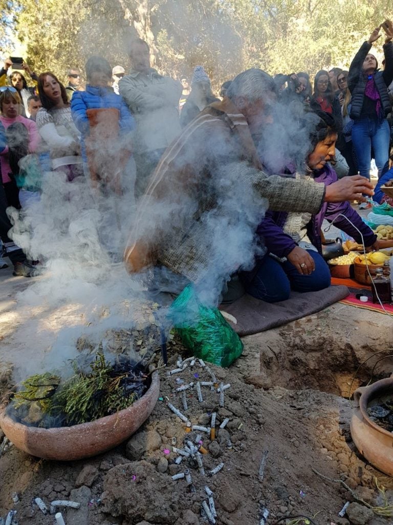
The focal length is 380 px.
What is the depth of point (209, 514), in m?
1.699
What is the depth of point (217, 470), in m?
1.919
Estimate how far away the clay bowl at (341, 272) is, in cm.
471.1
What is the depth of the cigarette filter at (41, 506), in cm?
170.0
